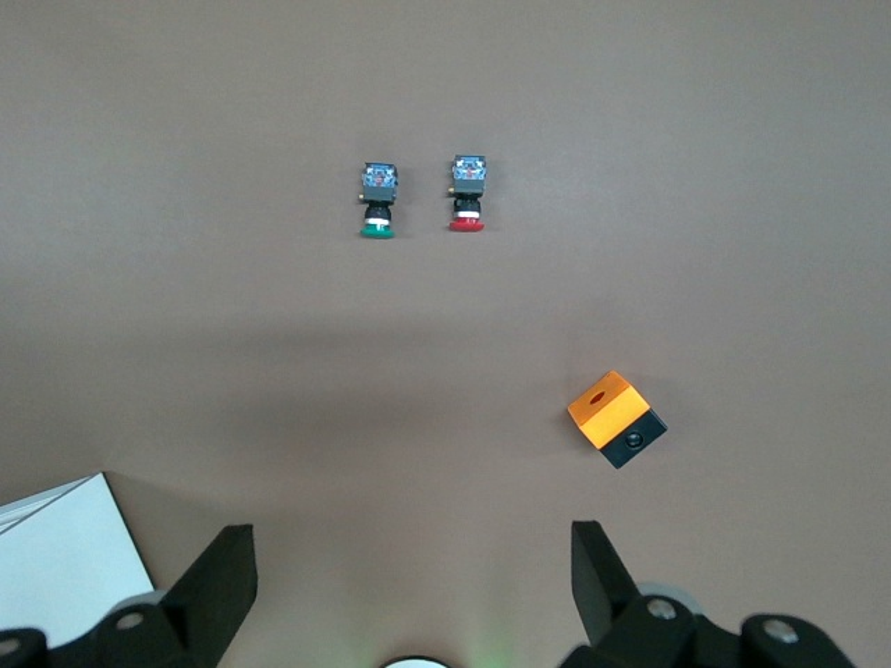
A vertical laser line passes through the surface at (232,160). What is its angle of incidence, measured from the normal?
0 degrees
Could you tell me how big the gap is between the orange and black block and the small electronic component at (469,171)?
0.219 m
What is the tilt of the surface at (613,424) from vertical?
85 degrees
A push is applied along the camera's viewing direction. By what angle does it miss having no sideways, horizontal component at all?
10 degrees
